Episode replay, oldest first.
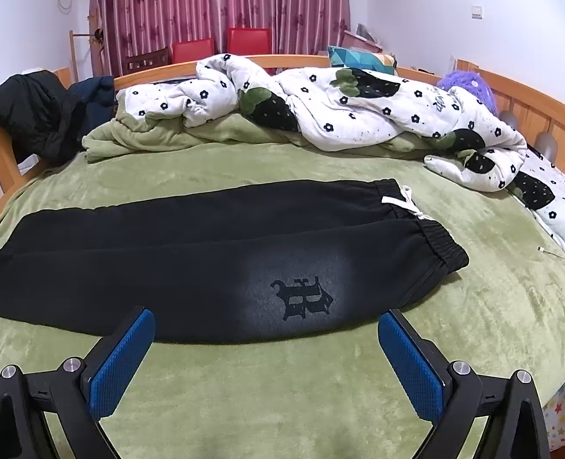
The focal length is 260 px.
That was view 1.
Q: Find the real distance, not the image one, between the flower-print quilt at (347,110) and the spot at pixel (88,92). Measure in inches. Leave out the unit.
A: 39.5
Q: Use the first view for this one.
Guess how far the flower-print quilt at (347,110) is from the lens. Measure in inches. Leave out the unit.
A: 27.2
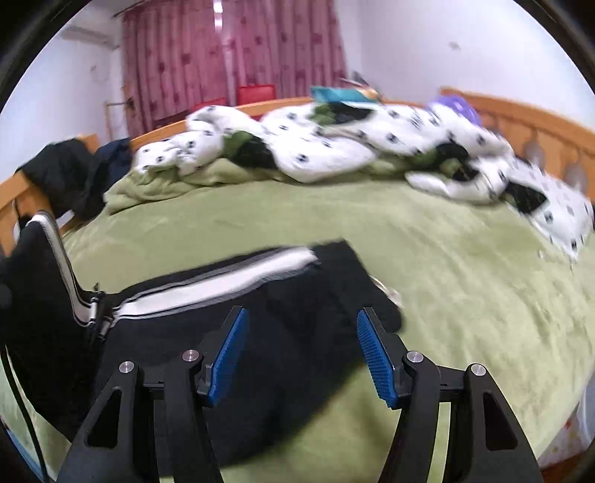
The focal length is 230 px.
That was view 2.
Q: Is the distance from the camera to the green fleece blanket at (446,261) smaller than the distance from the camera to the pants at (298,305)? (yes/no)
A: no
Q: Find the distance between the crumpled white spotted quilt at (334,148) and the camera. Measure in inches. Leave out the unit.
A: 23.5
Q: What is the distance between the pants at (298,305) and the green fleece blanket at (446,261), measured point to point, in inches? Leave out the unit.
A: 10.0
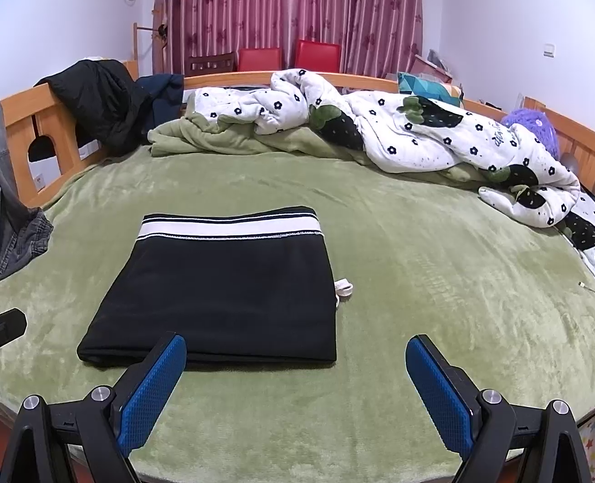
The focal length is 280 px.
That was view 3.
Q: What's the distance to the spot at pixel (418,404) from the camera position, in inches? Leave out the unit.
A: 10.4
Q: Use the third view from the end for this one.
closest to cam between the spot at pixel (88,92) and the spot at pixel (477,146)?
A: spot at pixel (477,146)
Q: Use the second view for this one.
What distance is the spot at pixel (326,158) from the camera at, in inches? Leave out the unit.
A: 23.3
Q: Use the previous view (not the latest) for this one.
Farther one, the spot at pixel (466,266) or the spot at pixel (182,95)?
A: spot at pixel (182,95)
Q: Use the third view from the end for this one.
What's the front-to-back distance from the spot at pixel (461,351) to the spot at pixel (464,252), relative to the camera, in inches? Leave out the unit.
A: 3.3
